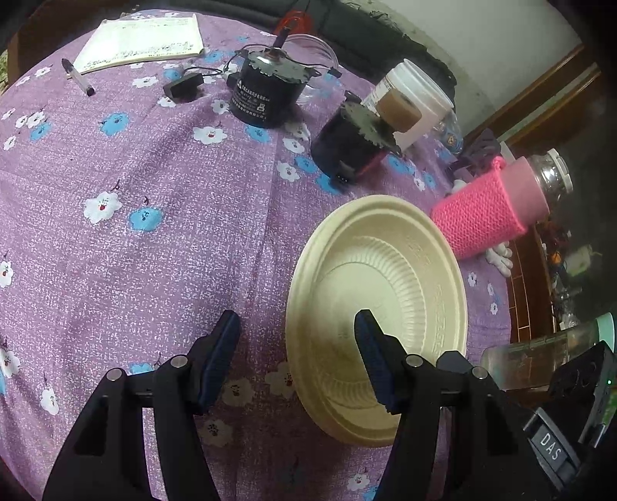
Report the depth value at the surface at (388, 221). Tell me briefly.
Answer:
14.0cm, roughly.
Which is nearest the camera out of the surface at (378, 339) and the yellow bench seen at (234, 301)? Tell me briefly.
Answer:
I can't see the yellow bench here.
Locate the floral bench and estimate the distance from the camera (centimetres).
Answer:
(154, 251), 11.4cm
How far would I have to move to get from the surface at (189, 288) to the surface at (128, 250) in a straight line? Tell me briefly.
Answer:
roughly 4.1cm
